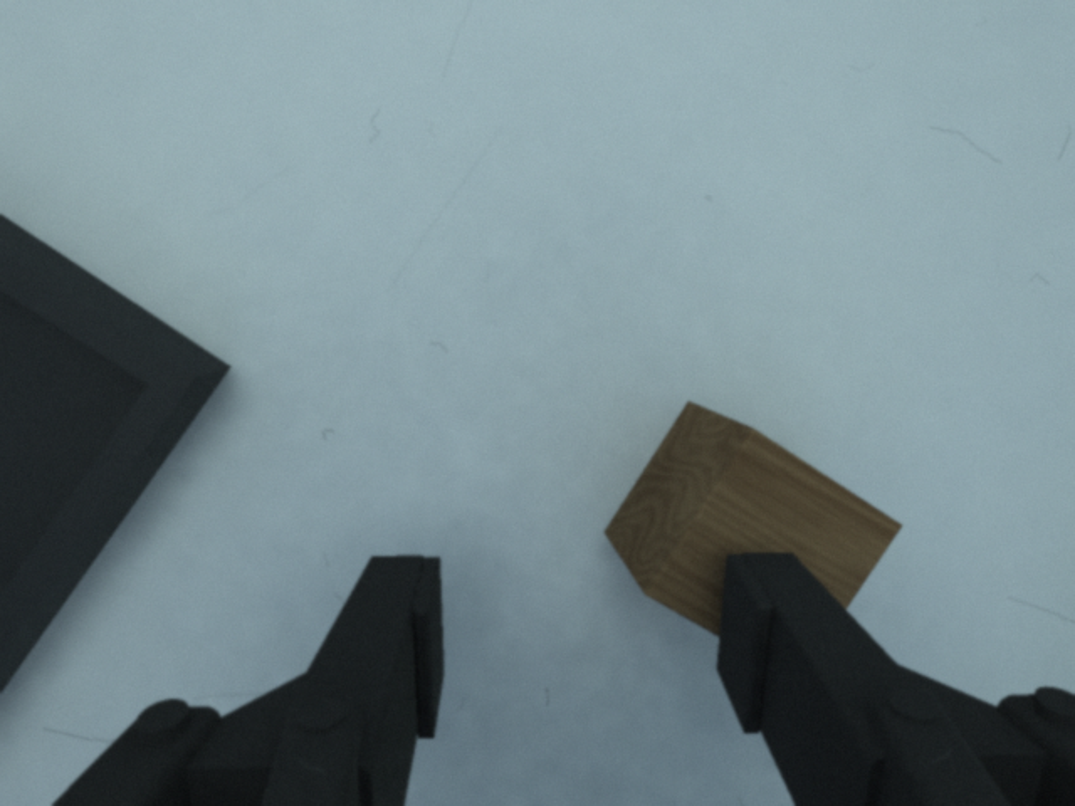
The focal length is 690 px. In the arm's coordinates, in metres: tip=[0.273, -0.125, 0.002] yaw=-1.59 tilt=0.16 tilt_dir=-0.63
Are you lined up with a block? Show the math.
Block: at (738, 509)
Spot straight below the gripper: (551, 540)
Offset right in the picture ≈ 0.025 m
Offset up in the picture ≈ 0.015 m
Picture right, in the arm's axes = (cos(yaw), sin(yaw)) = (cos(-1.59), sin(-1.59)) = (-0.019, -1.000)
Picture up, in the arm's axes = (-sin(yaw), cos(yaw)) = (1.000, -0.019)
Move = offset right × picture right + offset up × picture up = 0.025 × (-0.019, -1.000) + 0.015 × (1.000, -0.019) = (0.015, -0.025) m
Goal = tip + move = (0.273, -0.125) + (0.015, -0.025) = (0.288, -0.150) m
Distance to move = √(0.015² + (-0.025)²) = 0.029 m
Lined up (within 0.02 m)? 0.029 ≥ 0.02, so no
